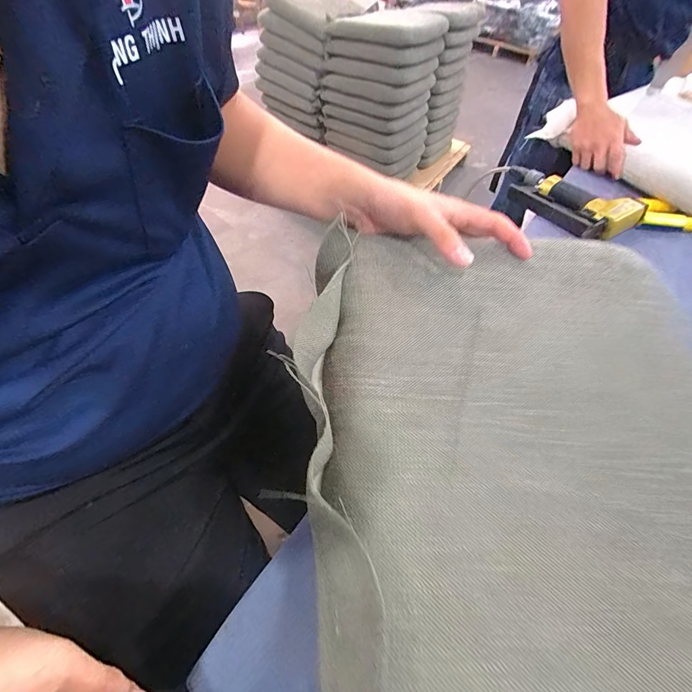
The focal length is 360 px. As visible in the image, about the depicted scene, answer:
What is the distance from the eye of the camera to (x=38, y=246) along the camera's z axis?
0.207 metres

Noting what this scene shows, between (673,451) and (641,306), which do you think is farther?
(641,306)

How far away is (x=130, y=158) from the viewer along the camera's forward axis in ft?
0.715

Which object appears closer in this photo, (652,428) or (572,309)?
(652,428)

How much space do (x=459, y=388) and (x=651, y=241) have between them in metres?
0.615

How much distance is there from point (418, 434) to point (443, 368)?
0.063 m

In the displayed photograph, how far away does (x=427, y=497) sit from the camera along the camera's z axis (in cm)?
25.7

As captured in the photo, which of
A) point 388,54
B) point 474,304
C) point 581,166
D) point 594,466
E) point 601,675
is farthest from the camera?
point 388,54

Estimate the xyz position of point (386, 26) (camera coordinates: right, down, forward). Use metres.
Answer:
(0.214, -1.699, 1.895)

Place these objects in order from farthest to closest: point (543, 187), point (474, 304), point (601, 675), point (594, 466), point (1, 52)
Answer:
point (543, 187), point (474, 304), point (594, 466), point (601, 675), point (1, 52)

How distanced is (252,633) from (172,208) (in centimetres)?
32.5

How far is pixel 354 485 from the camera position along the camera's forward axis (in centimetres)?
26.2

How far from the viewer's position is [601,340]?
33.8 cm

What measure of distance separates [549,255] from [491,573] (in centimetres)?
31.5

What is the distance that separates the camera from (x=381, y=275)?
0.362 metres

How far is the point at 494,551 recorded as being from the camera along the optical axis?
241 mm

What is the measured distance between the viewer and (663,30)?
799 mm

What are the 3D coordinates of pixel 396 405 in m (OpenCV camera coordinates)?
(0.041, 0.049, 0.290)

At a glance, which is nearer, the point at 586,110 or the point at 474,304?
the point at 474,304

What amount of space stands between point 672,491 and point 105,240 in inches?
17.96

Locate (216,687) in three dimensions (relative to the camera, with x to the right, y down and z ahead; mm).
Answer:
(-88, 233, 243)

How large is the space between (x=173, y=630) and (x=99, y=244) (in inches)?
13.89

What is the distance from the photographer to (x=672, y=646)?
0.221m
